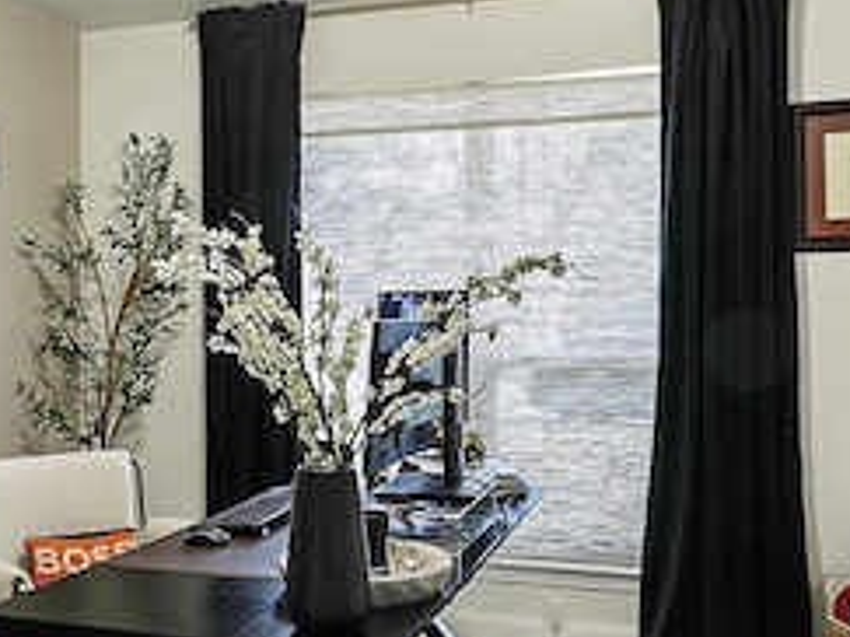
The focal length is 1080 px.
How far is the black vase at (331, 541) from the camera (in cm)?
177.1
